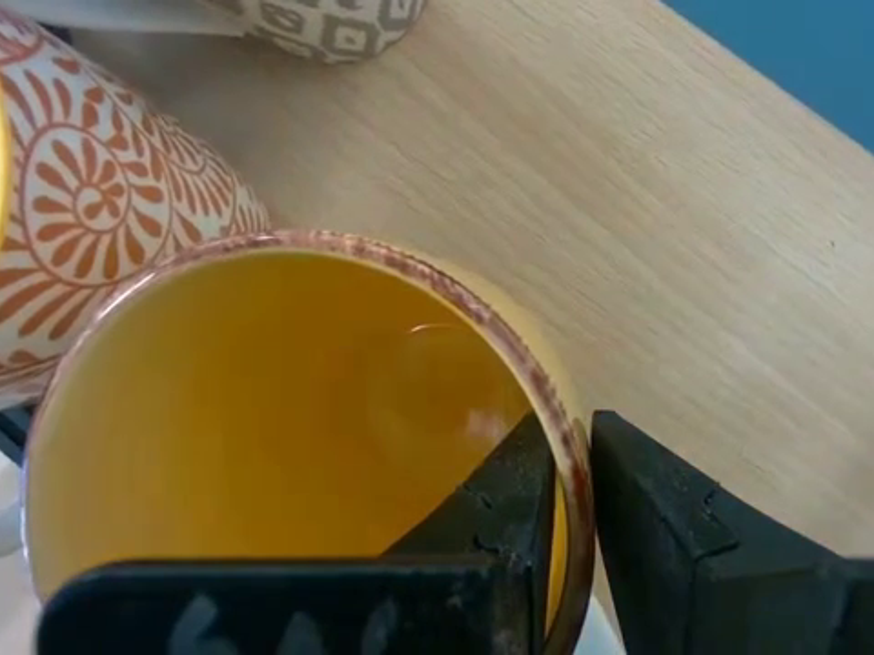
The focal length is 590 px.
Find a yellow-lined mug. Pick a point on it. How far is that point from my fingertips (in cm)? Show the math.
Where the fingertips would meet: pixel (573, 436), depth ~ 11.0 cm
Yellow-lined mug: pixel (292, 384), depth ~ 14.3 cm
Ahead = object depth - fingertip depth = 14.3 - 11.0 = 3.3 cm
Right of the fingertips ~ -6.5 cm
Down from the fingertips ~ -0.7 cm
Distance = sqrt(ahead**2 + right**2 + down**2) = sqrt(3.3**2 + (-6.5)**2 + (-0.7)**2) = 7.3 cm
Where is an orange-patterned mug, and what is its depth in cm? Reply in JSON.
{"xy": [79, 190], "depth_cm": 10.2}
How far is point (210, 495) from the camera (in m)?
0.125
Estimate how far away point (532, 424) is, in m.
0.096
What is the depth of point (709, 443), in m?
0.187
